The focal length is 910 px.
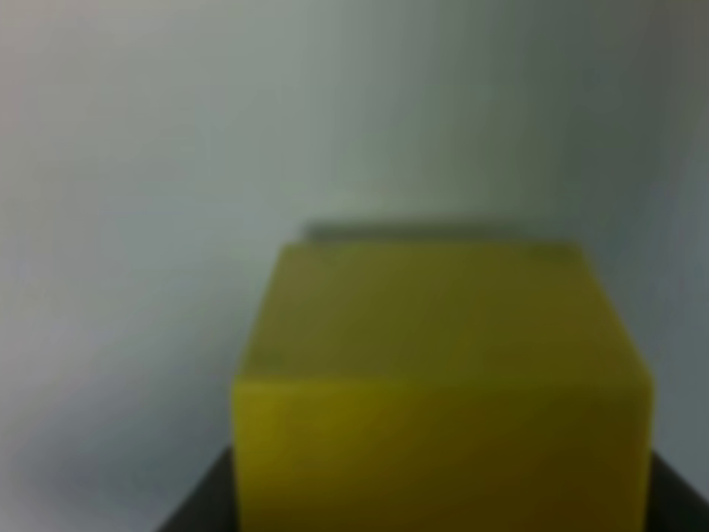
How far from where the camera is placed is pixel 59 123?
12.0 centimetres

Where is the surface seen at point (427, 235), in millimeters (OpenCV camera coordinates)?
(10, -4, 128)

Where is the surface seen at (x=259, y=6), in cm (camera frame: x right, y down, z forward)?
(-1.2, -3.3, 11.5)

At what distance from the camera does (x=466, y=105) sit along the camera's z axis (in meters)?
0.12

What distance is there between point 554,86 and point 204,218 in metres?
0.05

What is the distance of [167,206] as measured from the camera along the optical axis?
0.12 metres

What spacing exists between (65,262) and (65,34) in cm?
3.1

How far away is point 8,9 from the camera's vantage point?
115 mm

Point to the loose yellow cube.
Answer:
(443, 413)

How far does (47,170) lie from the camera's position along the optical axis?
0.12 metres

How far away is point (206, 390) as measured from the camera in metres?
0.14

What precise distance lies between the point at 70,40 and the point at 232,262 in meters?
0.04

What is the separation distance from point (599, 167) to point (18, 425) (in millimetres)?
92

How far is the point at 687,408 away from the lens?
136mm

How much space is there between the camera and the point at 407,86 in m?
0.12
